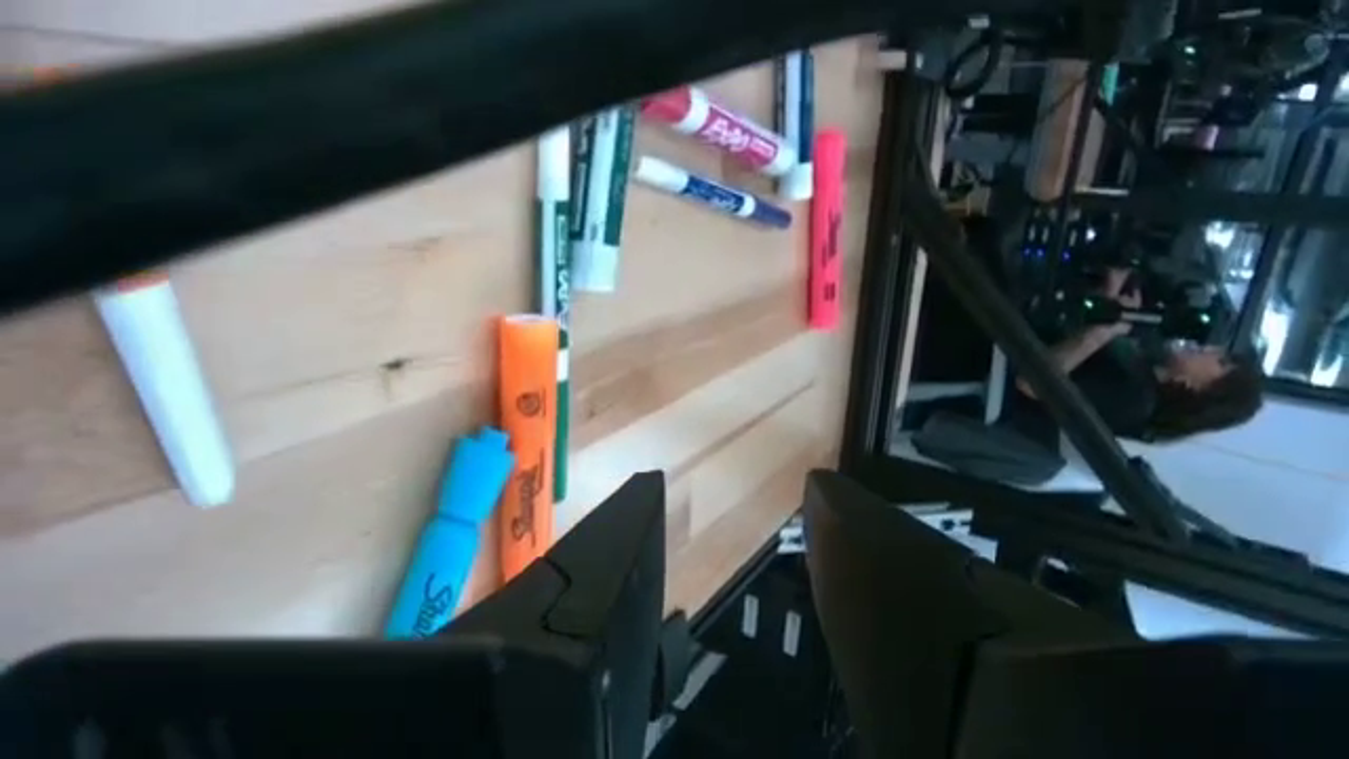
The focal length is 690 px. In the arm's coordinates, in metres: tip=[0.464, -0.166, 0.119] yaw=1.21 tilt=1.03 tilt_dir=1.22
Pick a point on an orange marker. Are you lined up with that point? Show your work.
Orange marker: at (530, 431)
Going straight down, the gripper lands at: (303, 381)
Offset right in the picture ~ 0.061 m
Offset up in the picture ~ -0.034 m
Picture right, in the arm's axes = (cos(yaw), sin(yaw)) = (cos(1.21), sin(1.21)) = (0.353, 0.936)
Picture up, in the arm's axes = (-sin(yaw), cos(yaw)) = (-0.936, 0.353)
Move = offset right * picture right + offset up * picture up = 0.061 * (0.353, 0.936) + (-0.034) * (-0.936, 0.353) = (0.053, 0.045) m
Target = tip + move = (0.464, -0.166) + (0.053, 0.045) = (0.517, -0.121) m
Length of the move = sqrt(0.053**2 + 0.045**2) = 0.070 m
Lined up (within 0.02 m)? 0.070 >= 0.02, so no
